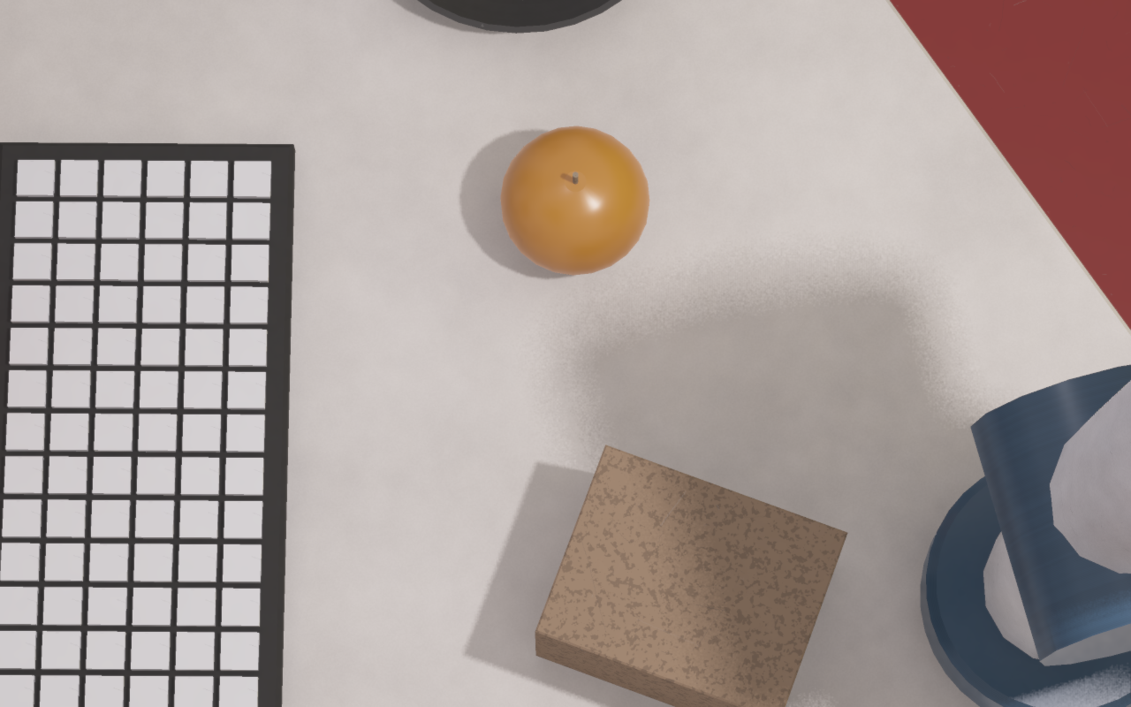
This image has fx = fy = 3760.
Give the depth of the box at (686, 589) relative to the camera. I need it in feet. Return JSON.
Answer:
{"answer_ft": 5.1}
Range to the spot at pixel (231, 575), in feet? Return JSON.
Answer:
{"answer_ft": 5.3}
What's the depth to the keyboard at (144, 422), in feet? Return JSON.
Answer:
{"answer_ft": 5.3}
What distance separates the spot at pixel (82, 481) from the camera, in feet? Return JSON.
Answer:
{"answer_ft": 5.3}
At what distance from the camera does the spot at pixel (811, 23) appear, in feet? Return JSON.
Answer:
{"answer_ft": 5.5}
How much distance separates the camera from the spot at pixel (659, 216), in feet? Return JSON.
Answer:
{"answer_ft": 5.5}
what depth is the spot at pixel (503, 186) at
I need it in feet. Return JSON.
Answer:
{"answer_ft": 5.3}
